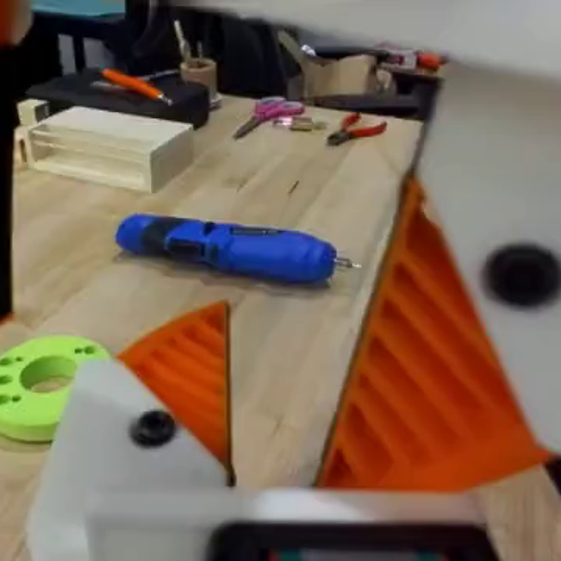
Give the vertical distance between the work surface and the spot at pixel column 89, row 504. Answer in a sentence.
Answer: It's 19.3 cm up.
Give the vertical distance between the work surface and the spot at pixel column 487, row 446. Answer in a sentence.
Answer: Its height is 20.8 cm.
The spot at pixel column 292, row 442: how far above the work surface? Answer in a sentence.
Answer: Its height is 0.0 cm.
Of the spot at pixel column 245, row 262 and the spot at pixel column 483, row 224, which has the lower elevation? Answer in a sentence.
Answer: The spot at pixel column 245, row 262 is lower.
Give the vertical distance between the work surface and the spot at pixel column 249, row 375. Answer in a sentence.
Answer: It's 0.0 cm up.
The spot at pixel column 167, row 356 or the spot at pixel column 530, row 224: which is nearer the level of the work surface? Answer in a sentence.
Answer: It's the spot at pixel column 167, row 356.
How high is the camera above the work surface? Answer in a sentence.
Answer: The camera is at 28.2 cm.
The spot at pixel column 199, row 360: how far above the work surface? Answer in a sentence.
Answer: Its height is 19.8 cm.
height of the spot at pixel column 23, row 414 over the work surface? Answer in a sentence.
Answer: It's 2.0 cm up.
